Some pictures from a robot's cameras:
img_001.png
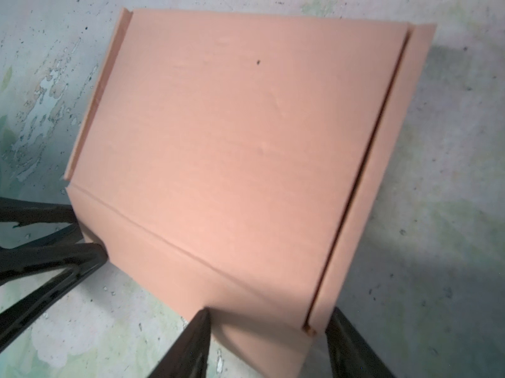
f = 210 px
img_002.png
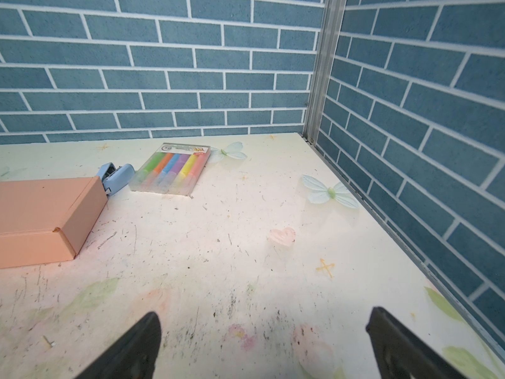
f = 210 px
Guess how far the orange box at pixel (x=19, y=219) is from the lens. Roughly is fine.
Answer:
About 249 millimeters.
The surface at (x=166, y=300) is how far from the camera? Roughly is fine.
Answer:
About 222 millimeters.
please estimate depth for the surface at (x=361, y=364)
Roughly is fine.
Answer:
About 180 millimeters.
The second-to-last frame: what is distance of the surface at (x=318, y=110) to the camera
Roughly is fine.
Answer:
About 76 millimeters.
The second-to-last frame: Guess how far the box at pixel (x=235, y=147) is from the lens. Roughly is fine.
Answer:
About 88 millimeters.
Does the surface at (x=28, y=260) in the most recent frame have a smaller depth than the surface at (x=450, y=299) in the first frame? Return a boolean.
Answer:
False
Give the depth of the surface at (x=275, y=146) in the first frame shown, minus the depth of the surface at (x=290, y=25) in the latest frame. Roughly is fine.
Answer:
-412 millimeters.
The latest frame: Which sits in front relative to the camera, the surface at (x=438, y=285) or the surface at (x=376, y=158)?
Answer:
The surface at (x=438, y=285).
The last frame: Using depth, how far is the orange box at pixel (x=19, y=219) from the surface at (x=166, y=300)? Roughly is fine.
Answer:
About 189 millimeters.
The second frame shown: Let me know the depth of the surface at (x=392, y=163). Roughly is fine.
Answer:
About 367 millimeters.
